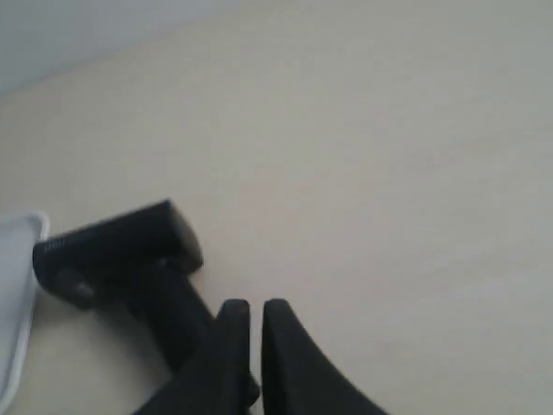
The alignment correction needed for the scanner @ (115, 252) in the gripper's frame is 0.088 m left and 0.057 m down.
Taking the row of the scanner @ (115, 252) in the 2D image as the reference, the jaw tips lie below it.
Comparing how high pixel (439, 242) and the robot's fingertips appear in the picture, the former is higher.
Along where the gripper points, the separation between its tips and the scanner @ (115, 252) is 0.165 m.
